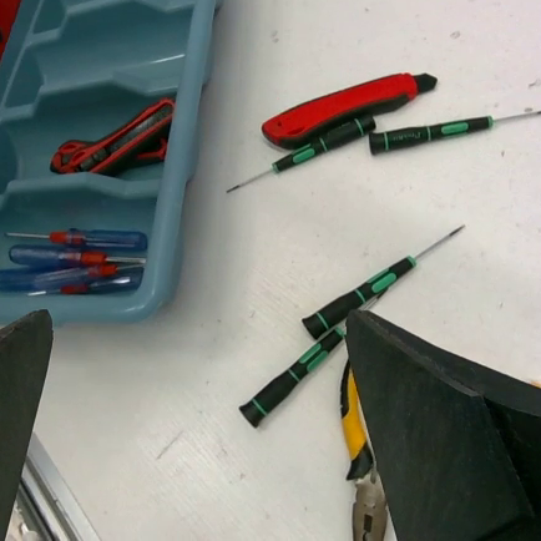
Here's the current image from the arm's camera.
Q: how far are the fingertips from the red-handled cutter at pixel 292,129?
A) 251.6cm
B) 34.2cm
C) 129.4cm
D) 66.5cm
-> B
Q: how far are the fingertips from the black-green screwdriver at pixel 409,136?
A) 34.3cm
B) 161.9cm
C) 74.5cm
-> A
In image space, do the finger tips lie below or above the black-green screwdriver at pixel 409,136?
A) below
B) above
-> A
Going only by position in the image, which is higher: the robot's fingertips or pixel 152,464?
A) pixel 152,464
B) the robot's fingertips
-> B
